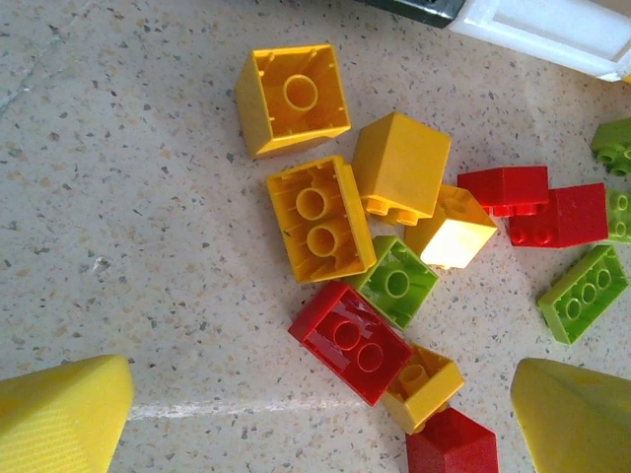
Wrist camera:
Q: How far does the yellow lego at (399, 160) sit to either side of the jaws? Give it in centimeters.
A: Right by 3.3cm.
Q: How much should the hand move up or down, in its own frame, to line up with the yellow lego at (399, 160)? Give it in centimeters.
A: Up by 2.7cm.
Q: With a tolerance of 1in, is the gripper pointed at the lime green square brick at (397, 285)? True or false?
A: False.
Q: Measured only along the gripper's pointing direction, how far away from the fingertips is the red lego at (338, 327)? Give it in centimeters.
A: About 6.4cm.
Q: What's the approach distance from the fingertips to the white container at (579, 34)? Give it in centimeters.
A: About 15.3cm.
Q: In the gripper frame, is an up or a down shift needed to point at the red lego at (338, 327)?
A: Down.
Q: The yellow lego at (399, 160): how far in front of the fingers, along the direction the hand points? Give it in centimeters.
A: About 9.4cm.
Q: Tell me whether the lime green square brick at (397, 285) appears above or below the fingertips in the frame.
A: Above.
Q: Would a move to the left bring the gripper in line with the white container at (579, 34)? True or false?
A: False.
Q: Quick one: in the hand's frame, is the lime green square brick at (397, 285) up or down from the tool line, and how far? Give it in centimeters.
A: Down by 2.9cm.
